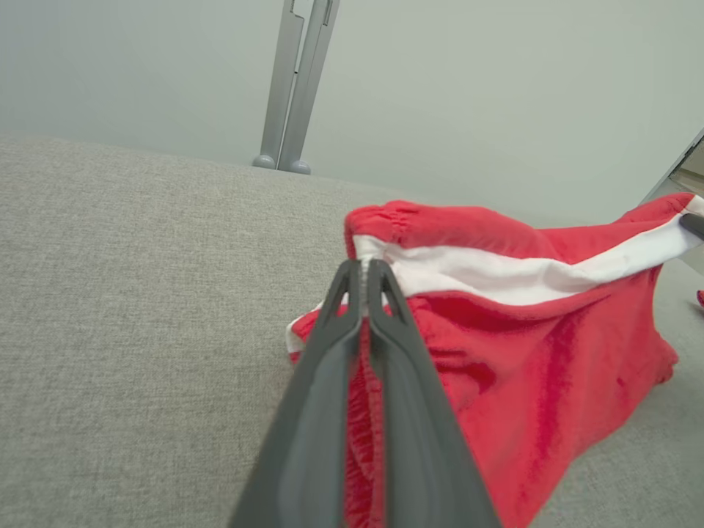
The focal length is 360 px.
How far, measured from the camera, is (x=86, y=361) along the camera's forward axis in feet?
0.496

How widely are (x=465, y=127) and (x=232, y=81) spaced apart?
17.03 inches

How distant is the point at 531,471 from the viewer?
168mm

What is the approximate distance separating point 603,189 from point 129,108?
1.047 metres

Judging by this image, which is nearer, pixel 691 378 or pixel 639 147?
pixel 691 378

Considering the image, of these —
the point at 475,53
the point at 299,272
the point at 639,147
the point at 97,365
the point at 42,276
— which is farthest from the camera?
the point at 639,147

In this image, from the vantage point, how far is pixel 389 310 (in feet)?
0.292

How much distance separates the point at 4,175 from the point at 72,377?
17.3cm

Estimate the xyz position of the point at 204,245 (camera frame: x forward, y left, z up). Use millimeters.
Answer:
(225, 92, 12)

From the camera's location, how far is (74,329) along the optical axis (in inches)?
6.28

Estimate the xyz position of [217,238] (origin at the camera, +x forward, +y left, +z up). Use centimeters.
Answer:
(23.4, 8.7, 1.7)

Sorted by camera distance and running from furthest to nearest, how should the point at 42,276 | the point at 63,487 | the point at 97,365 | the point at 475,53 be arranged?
the point at 475,53
the point at 42,276
the point at 97,365
the point at 63,487

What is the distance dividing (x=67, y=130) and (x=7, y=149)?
0.361 meters

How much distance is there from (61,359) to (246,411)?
0.081 meters

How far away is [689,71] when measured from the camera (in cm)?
71.5

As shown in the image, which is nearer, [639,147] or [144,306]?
[144,306]

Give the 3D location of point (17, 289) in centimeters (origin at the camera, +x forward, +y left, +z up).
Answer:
(16.6, 15.9, -1.2)

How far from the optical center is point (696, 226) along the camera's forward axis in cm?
24.1

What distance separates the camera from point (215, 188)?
28.4cm

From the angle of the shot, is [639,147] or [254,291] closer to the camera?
[254,291]

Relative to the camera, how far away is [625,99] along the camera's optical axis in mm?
729

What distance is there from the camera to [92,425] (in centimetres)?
13.5

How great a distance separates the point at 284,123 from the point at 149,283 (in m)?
0.487
